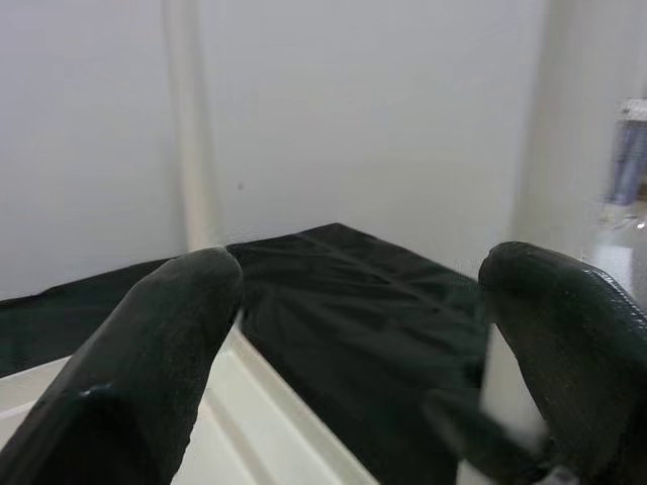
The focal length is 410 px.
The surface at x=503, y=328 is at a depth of 8.8 centimeters.
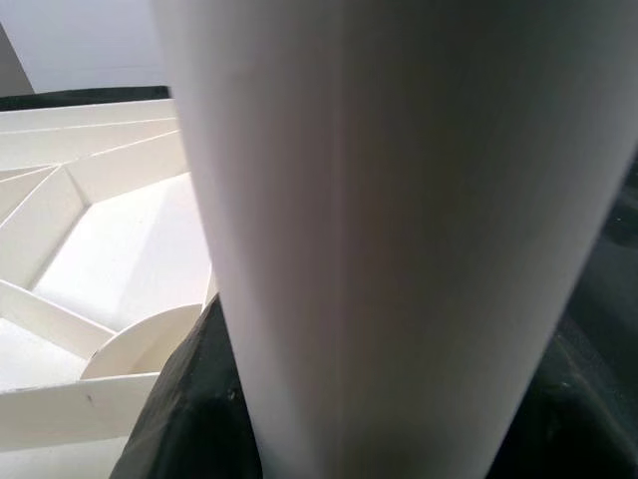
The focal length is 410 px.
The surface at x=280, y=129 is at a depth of 4.4 centimeters.
